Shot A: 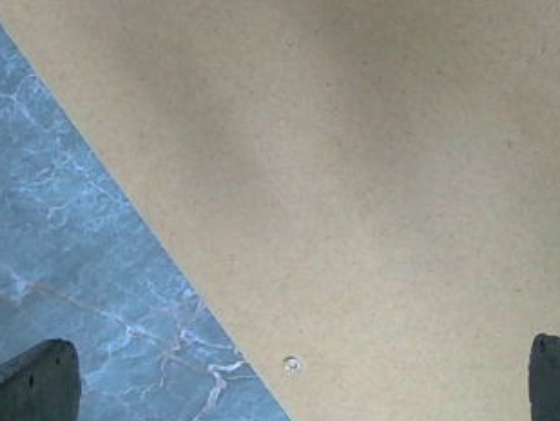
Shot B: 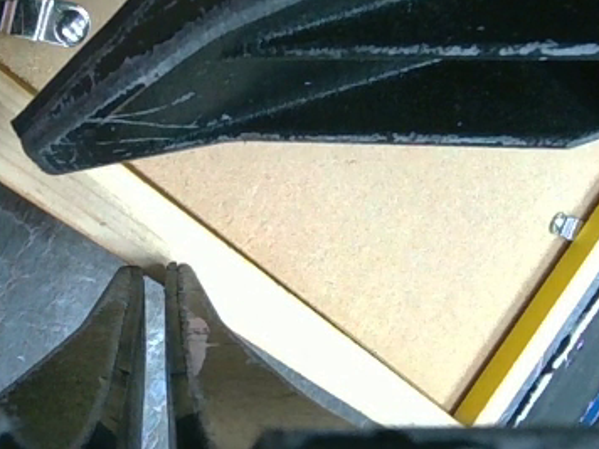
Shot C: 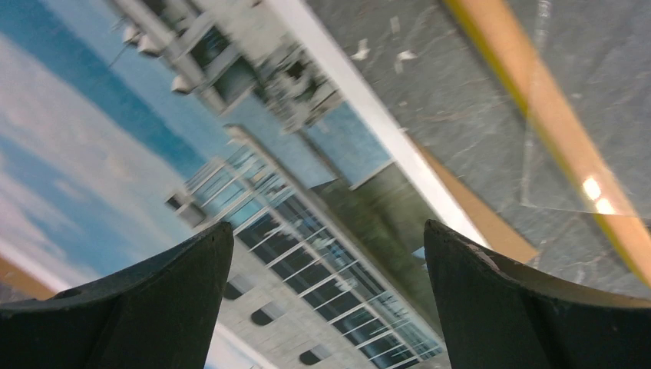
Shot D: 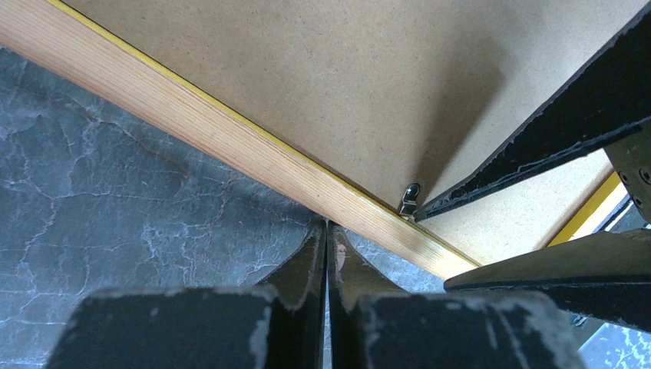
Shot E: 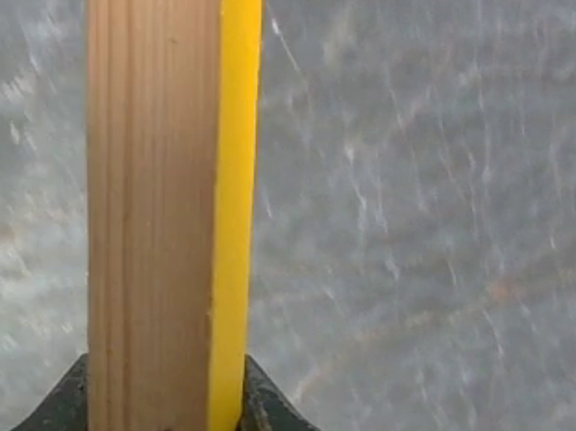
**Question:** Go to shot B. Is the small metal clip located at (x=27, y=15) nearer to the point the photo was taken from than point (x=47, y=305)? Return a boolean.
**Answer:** True

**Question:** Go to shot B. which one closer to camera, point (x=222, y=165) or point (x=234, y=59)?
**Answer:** Point (x=234, y=59)

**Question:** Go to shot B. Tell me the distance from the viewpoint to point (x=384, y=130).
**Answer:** Around 0.103 m

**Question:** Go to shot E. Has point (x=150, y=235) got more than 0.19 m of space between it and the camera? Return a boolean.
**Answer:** False

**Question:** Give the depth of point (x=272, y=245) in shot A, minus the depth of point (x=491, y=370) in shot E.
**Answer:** -0.176 m

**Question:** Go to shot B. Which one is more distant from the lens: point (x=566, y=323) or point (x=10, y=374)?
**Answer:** Point (x=566, y=323)

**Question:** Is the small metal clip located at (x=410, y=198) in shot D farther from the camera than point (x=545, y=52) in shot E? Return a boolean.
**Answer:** False

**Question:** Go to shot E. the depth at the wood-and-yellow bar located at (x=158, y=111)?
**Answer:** Around 0.077 m

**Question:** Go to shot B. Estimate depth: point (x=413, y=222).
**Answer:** Around 0.215 m

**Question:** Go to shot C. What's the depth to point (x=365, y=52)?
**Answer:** Around 0.185 m

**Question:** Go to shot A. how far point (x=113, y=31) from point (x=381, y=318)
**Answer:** Around 0.105 m

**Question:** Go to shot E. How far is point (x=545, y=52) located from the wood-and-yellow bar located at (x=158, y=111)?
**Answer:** Around 0.318 m

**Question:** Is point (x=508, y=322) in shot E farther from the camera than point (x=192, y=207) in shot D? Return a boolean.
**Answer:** True

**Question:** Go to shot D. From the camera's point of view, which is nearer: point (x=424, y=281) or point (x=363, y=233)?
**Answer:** Point (x=363, y=233)

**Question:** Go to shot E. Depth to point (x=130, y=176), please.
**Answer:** Around 0.079 m

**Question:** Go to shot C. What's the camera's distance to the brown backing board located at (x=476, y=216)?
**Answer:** Around 0.222 m

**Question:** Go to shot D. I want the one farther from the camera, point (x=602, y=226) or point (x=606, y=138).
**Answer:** Point (x=602, y=226)

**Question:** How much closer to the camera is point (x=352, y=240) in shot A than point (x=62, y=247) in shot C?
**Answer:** 0.041 m

